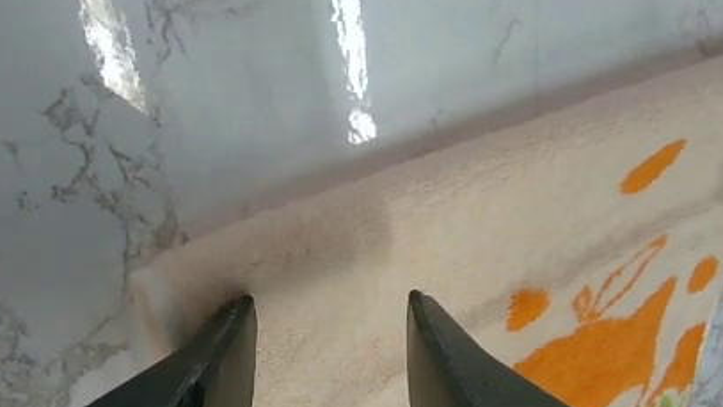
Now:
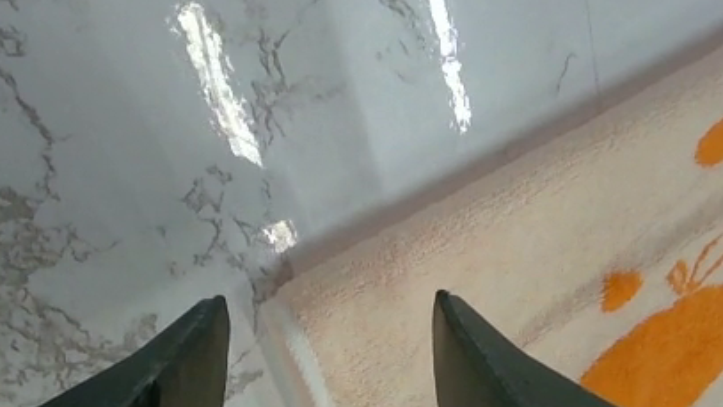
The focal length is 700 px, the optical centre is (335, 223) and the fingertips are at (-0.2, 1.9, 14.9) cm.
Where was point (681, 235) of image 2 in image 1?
[590, 259]
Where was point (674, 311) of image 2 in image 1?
[573, 340]
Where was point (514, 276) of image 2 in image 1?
[424, 277]
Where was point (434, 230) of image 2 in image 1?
[347, 210]
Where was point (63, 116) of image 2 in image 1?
out of view
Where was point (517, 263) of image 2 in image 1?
[430, 264]
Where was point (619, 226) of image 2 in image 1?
[535, 240]
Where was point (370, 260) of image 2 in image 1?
[270, 234]
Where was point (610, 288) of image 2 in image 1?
[517, 305]
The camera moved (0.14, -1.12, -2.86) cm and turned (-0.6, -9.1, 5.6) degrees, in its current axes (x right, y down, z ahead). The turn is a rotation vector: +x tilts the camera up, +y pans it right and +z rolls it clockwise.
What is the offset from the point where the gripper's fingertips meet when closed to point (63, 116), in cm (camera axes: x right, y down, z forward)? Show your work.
In image 1: out of view, so can't triangulate
Depth by eye: about 13.8 cm
Right of the camera = (x - centre x) * depth / focal length = (63 - 335) * 13.8 / 700 = -5.4 cm
Down from the camera = (y - centre y) * depth / focal length = (116 - 223) * 13.8 / 700 = -2.1 cm
From the fingertips = (right, down, depth) - fingertips = (-5.4, -2.1, 13.8) - (-0.2, 1.9, 14.9) = (-5.2, -4.0, -1.1) cm
Would closing now pinch that exact spot? no
